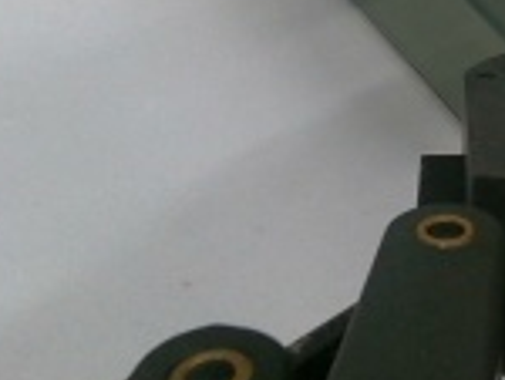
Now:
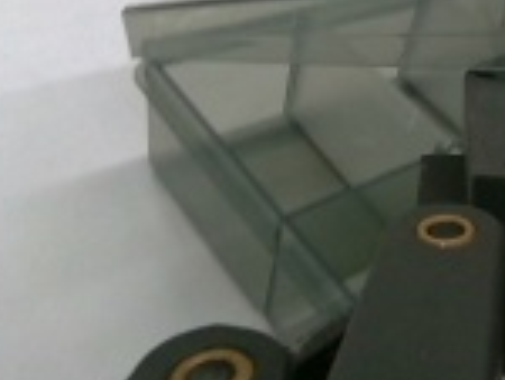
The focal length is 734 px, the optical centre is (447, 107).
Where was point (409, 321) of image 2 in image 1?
on the gripper
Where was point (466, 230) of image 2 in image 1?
on the gripper
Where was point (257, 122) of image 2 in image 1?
out of view
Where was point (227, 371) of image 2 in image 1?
on the gripper
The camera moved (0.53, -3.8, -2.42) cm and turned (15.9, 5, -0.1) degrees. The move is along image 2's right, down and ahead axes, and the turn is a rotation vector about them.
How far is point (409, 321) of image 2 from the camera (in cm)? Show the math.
Same point in image 1: it moves with the camera, so can't triangulate
Estimated depth ~ 5.7 cm
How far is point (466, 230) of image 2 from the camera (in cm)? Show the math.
Same point in image 1: it moves with the camera, so can't triangulate
Estimated depth ~ 6.9 cm
